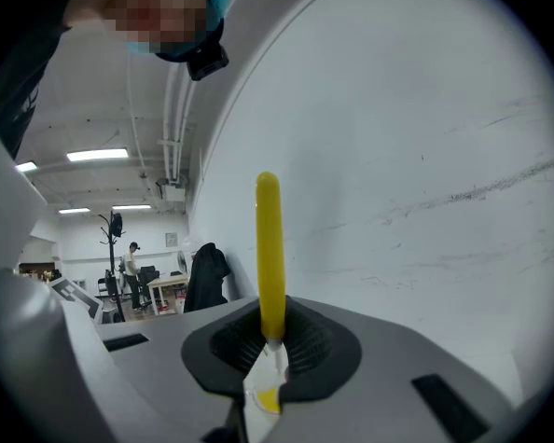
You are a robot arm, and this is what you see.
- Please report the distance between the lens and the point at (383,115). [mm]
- about 223 mm
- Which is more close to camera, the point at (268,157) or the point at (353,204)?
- the point at (353,204)
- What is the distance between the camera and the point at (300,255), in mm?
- about 443 mm
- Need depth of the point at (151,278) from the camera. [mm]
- about 2530 mm
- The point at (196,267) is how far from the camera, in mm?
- about 760 mm
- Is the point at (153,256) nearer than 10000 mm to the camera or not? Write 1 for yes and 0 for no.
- 1
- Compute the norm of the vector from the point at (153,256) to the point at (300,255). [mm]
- about 6566 mm
